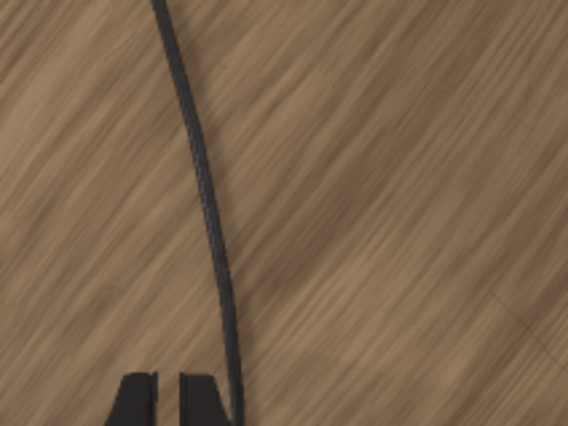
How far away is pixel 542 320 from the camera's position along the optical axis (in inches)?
5.09

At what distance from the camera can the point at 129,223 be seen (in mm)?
123

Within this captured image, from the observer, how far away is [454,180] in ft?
0.419

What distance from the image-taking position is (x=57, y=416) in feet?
0.400

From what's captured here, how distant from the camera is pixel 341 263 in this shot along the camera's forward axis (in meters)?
0.126

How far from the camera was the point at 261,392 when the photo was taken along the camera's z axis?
125 millimetres

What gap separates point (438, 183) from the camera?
127 millimetres

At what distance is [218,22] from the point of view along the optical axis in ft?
0.408

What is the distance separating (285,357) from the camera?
125 millimetres

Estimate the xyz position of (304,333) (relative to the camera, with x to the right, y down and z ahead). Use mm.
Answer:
(4, 25, 126)
